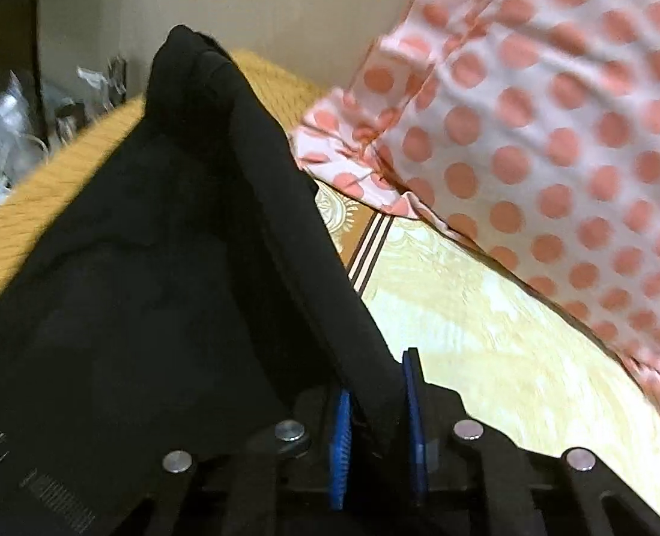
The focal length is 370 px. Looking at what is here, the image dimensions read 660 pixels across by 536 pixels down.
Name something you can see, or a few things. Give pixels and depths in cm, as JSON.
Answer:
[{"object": "black pants", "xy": [153, 298], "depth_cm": 13.3}]

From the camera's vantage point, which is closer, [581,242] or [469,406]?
[469,406]

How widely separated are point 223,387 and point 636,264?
1.015ft

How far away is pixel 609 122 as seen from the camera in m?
0.187

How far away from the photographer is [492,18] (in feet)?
0.666

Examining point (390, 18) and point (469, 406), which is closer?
point (469, 406)

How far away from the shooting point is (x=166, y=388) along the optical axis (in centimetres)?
11.8

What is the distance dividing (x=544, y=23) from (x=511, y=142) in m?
0.095

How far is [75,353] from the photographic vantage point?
0.368 ft

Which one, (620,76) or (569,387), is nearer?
(620,76)

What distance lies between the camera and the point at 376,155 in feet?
0.971

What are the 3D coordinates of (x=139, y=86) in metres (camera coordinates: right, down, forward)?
(-0.326, -0.295, 0.498)

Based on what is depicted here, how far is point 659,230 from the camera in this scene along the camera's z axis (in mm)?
205

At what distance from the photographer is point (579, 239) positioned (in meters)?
0.236

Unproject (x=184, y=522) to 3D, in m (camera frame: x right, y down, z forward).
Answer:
(-0.028, 0.045, 0.051)

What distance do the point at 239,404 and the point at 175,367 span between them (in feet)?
0.089

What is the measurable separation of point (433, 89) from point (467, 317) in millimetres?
168

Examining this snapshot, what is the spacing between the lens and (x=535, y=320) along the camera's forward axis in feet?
0.874
